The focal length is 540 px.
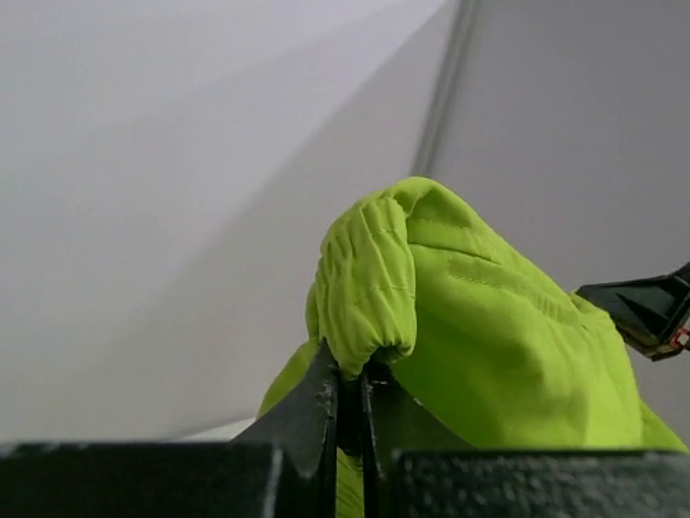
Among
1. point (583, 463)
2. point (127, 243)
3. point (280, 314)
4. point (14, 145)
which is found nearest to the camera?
point (583, 463)

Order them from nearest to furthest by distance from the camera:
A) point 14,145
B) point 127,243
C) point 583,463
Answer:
1. point 583,463
2. point 14,145
3. point 127,243

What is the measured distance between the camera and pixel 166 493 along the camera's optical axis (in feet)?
0.105

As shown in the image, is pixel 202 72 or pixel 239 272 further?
pixel 239 272

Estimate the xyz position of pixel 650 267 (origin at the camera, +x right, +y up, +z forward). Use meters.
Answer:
(0.464, -0.012, 0.800)

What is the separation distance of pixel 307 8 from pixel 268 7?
74 millimetres

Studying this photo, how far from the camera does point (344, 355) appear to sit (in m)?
0.116

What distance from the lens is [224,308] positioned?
3.210ft

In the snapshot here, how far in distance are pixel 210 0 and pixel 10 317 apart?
1.641 ft

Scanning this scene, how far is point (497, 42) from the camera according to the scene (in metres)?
1.003

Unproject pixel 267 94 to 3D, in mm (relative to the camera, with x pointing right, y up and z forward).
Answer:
(-123, 258, 858)

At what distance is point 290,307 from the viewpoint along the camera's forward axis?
1103 mm

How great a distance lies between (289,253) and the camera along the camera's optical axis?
1037 mm

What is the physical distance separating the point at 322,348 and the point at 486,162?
936mm

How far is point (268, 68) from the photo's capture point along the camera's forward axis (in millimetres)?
841

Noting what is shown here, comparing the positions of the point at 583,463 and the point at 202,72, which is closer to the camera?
the point at 583,463

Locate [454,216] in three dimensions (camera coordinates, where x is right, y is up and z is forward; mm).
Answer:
(36, 14, 175)

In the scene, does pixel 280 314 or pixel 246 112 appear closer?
pixel 246 112

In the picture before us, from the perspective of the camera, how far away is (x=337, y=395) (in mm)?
102

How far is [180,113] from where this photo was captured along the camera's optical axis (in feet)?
2.525

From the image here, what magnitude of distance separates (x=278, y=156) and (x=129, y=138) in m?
0.261

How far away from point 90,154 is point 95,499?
0.759 meters

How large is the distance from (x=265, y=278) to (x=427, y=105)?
49.5 centimetres
